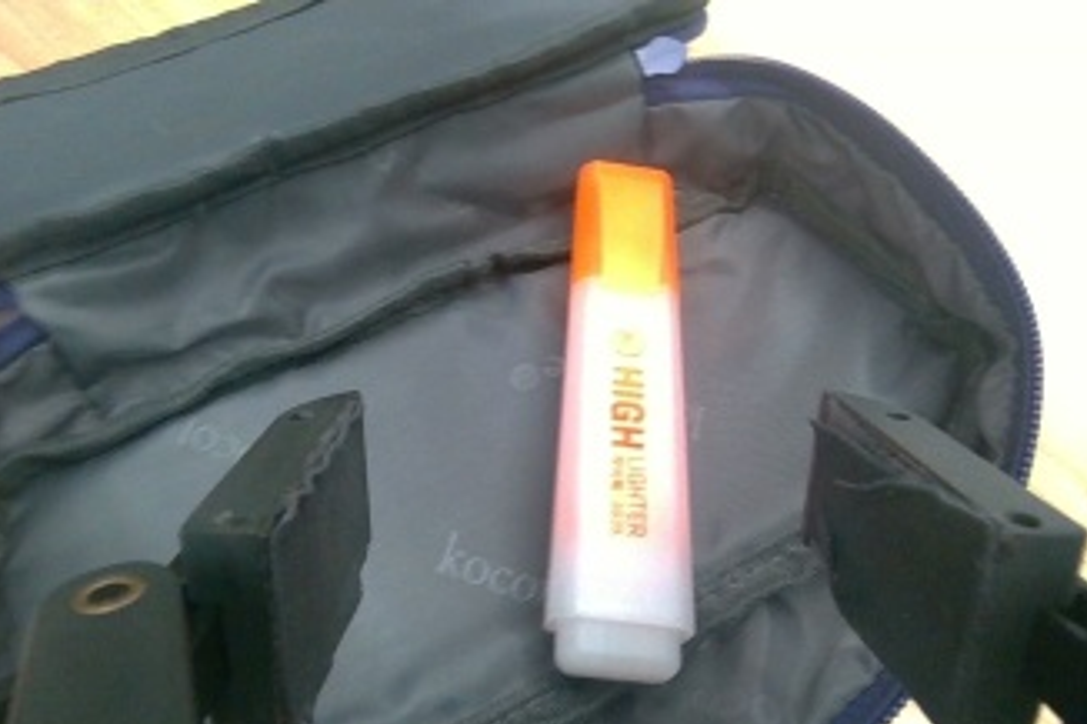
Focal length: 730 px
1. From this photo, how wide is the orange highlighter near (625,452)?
Around 2.4 cm
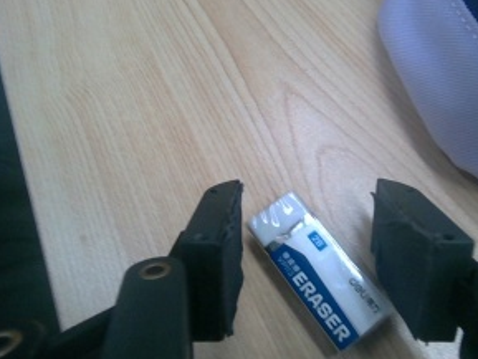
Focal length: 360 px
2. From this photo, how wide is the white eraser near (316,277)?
Around 1.7 cm
